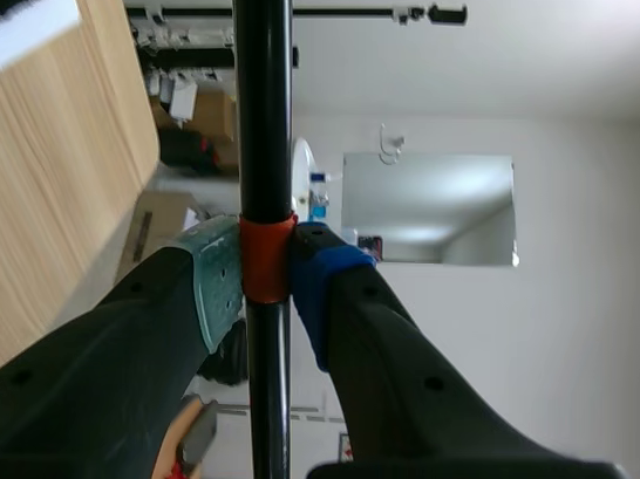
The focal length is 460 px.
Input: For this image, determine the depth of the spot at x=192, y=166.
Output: Its depth is about 230.0 cm.
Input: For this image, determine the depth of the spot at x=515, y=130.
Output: Its depth is about 245.4 cm.
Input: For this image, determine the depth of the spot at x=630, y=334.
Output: Its depth is about 227.1 cm.
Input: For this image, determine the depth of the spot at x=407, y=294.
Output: Its depth is about 238.8 cm.
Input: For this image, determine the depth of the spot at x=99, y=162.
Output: Its depth is about 47.7 cm.
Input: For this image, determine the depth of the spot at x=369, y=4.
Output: Its depth is about 169.0 cm.
